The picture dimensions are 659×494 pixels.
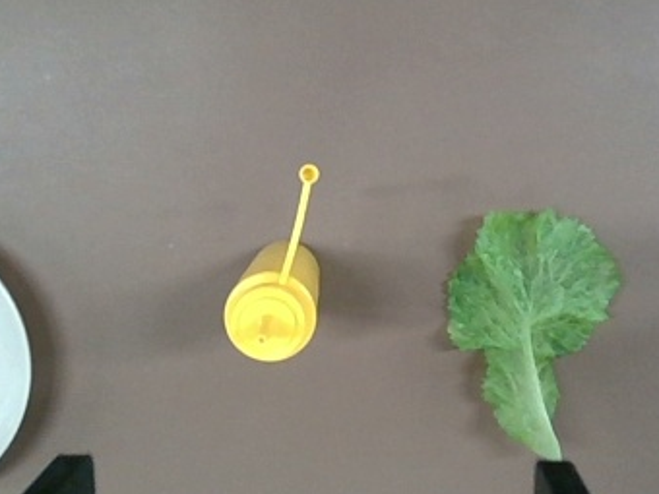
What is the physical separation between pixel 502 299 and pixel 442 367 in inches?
2.67

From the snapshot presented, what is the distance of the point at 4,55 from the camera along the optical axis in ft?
1.694

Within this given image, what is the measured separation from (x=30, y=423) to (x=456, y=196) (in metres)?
0.343

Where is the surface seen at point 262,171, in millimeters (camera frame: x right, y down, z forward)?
(-46, -53, 524)

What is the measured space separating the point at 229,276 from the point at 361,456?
6.37 inches

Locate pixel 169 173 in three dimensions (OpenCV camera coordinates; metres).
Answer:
(-0.110, -0.052, 0.525)

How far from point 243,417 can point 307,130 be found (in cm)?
21.0

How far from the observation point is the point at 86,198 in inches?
20.82

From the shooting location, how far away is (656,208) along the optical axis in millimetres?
523

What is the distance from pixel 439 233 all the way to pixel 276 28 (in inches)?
7.17

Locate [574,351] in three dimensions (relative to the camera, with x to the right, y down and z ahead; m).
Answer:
(0.178, 0.075, 0.538)

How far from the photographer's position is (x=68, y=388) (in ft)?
1.797

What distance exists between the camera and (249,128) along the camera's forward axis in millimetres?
520

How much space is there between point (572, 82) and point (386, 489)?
32.1 centimetres

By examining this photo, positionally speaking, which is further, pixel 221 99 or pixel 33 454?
pixel 33 454

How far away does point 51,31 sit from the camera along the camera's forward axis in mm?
514

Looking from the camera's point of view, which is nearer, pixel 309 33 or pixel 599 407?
pixel 309 33

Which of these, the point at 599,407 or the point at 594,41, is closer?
the point at 594,41

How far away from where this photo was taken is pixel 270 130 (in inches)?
20.48

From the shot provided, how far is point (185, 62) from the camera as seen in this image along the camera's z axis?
0.515m

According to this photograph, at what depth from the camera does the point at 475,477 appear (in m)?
0.552
